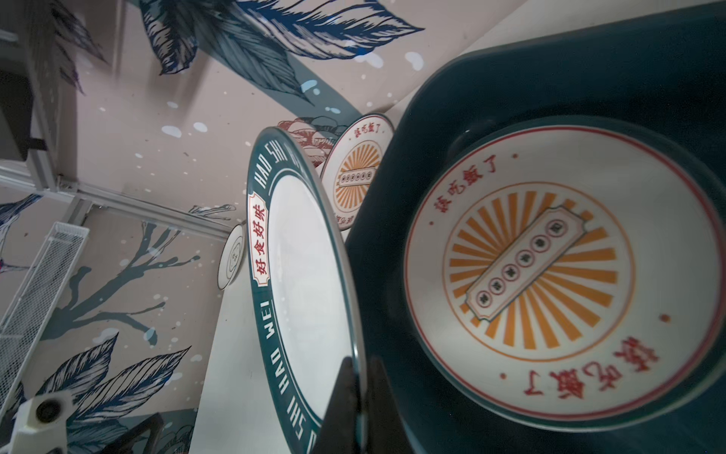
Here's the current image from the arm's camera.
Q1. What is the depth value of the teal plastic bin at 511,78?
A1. about 0.195 metres

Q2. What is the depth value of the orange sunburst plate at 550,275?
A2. about 0.151 metres

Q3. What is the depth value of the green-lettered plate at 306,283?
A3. about 0.162 metres

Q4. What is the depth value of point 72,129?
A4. about 0.481 metres

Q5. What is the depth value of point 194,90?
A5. about 0.406 metres

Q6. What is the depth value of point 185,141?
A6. about 0.504 metres

